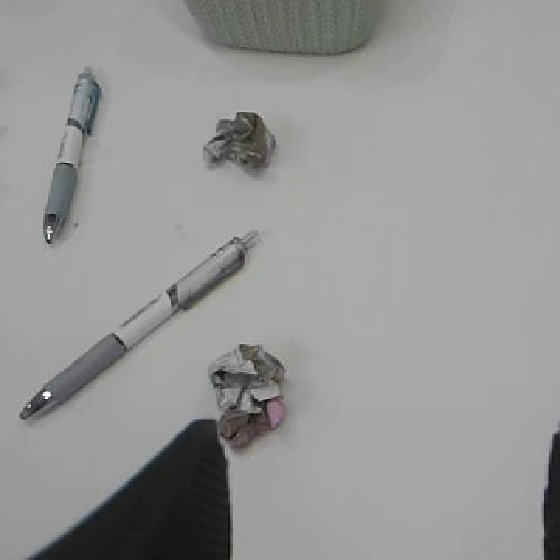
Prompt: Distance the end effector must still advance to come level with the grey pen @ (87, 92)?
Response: 400 millimeters

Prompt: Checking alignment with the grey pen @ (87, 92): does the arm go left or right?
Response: left

